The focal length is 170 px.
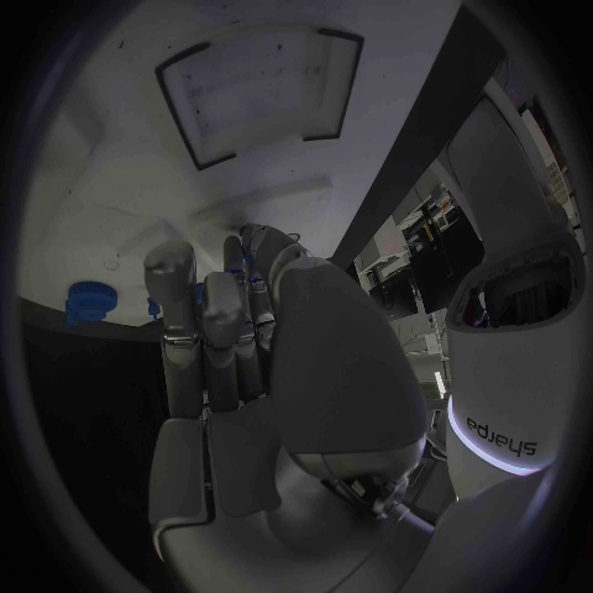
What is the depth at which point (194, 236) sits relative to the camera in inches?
4.48

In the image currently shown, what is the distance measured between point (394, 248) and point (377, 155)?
150.3cm

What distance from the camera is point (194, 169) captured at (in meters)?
0.073

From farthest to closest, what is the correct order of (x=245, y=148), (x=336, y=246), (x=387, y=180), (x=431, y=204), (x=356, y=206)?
(x=431, y=204) → (x=336, y=246) → (x=356, y=206) → (x=387, y=180) → (x=245, y=148)

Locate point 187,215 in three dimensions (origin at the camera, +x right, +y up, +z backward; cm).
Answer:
(-7.3, 4.5, -9.7)

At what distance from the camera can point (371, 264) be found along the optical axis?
1316mm

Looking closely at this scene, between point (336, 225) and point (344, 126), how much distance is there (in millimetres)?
114

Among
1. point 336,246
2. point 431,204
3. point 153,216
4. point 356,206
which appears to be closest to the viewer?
point 153,216

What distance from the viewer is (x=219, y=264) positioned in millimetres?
163

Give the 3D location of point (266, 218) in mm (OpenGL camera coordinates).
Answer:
(-21, 50, -126)

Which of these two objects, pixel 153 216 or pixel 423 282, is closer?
pixel 153 216

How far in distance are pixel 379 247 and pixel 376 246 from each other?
37mm

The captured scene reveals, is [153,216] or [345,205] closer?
[153,216]

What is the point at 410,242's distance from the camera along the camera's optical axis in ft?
7.234

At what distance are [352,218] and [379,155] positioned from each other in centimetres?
8.1

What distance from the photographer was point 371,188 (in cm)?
14.3

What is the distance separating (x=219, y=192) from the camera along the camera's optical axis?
9.4cm

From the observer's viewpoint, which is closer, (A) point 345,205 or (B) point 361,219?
(A) point 345,205

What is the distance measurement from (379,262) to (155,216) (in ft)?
5.364

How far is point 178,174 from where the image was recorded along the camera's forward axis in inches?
2.75

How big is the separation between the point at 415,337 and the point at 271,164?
12.522 feet

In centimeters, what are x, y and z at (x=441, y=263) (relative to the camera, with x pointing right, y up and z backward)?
(88.9, 15.4, -74.6)

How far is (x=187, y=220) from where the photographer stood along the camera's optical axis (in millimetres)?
100
